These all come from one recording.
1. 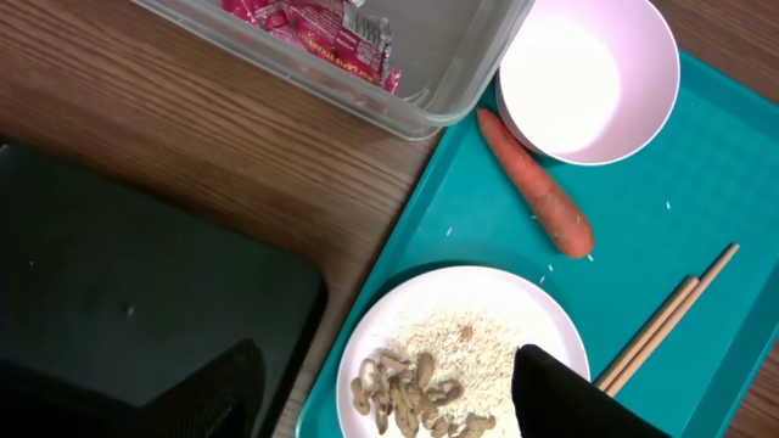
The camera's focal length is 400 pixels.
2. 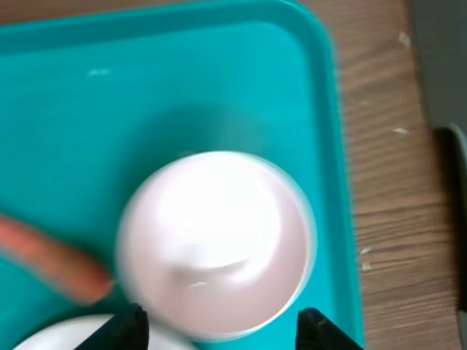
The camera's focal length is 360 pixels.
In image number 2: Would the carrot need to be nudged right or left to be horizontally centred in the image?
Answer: Right
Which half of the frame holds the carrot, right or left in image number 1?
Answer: Right
